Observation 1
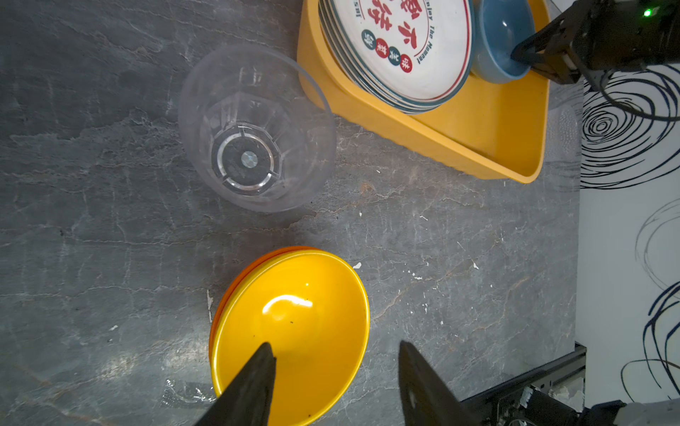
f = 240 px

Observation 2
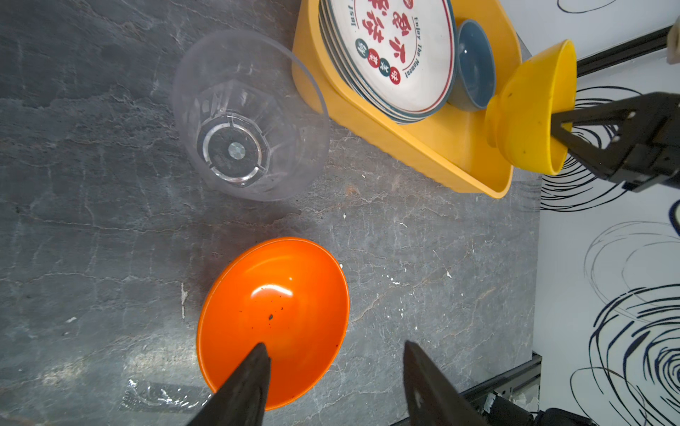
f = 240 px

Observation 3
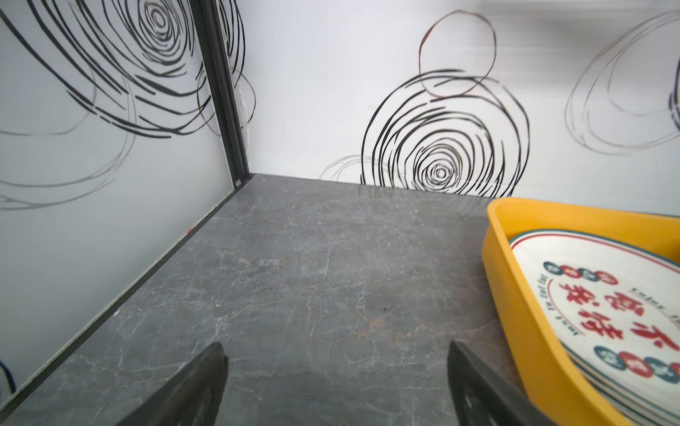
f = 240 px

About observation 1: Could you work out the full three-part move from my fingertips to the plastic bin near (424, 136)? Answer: Right 8 centimeters, up 5 centimeters, forward 16 centimeters.
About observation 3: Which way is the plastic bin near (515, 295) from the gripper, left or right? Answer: Right.
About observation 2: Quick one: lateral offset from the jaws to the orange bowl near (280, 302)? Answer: Left 5 centimeters.
